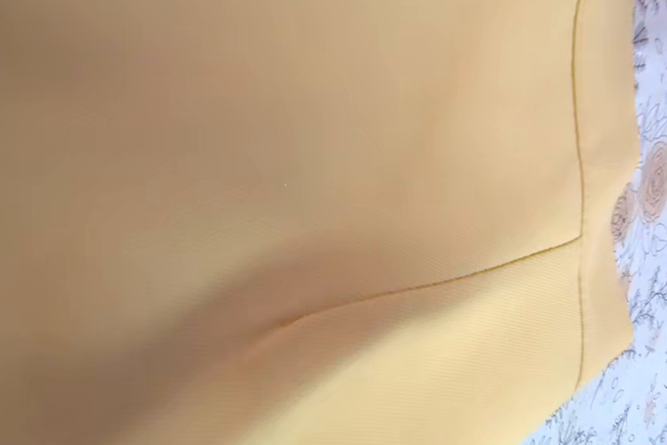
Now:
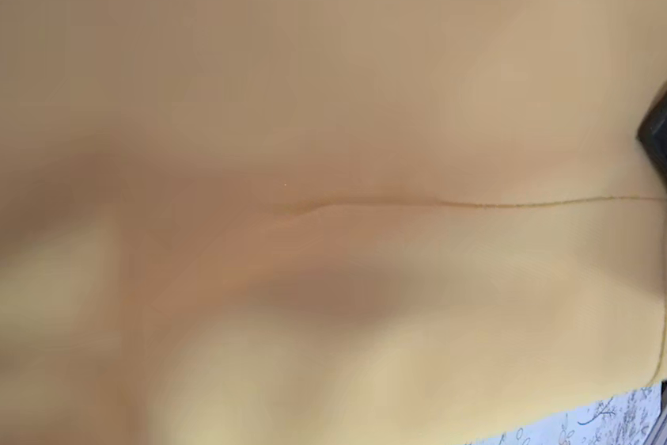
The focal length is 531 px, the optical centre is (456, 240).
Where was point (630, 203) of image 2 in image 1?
moved
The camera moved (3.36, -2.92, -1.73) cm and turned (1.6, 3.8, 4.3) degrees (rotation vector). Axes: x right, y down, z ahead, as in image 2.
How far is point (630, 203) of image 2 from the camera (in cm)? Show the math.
Match in image 1: it moved, so can't triangulate
Estimated depth ≈ 14.8 cm
